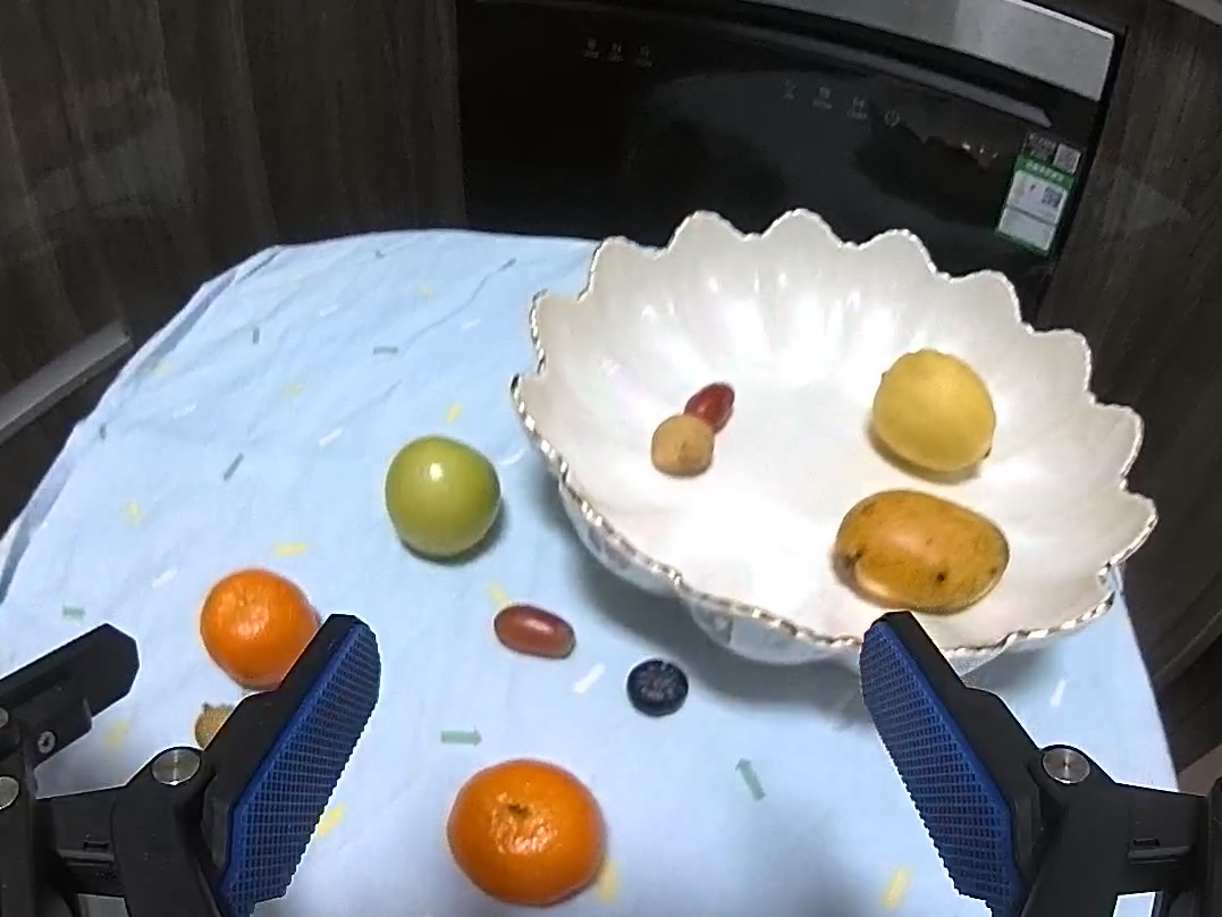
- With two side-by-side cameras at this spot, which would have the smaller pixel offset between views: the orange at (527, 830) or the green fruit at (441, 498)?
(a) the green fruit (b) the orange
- a
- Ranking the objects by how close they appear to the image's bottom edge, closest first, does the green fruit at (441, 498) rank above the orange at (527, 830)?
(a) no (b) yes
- a
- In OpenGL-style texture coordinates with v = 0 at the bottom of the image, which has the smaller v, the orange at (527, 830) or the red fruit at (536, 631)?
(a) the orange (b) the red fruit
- a
